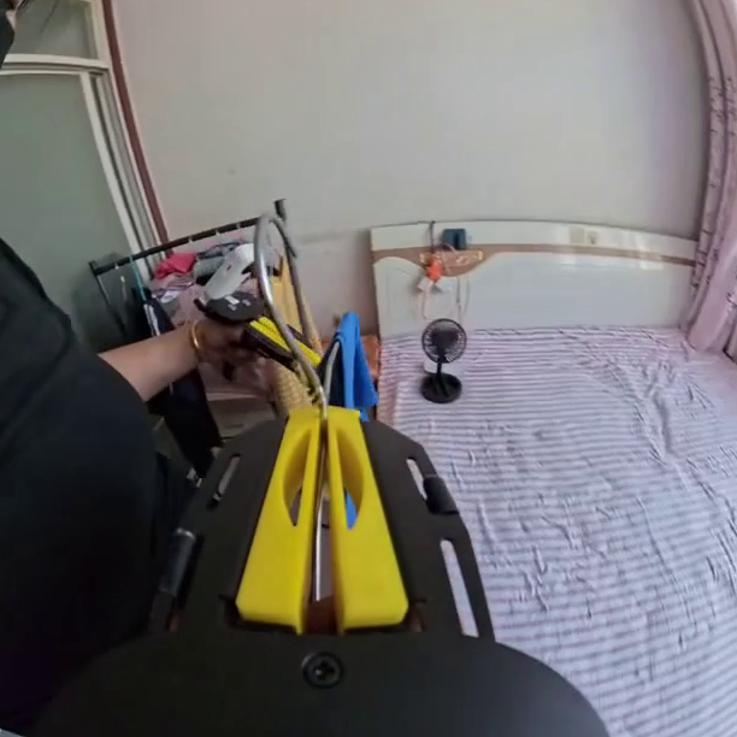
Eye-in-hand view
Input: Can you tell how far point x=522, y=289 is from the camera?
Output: 226.4 centimeters
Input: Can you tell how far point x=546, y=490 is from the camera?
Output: 128.0 centimeters
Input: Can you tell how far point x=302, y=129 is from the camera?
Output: 193.2 centimeters
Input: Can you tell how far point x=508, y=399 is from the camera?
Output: 180.4 centimeters
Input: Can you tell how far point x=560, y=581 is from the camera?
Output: 94.3 centimeters
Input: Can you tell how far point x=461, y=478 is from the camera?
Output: 141.0 centimeters
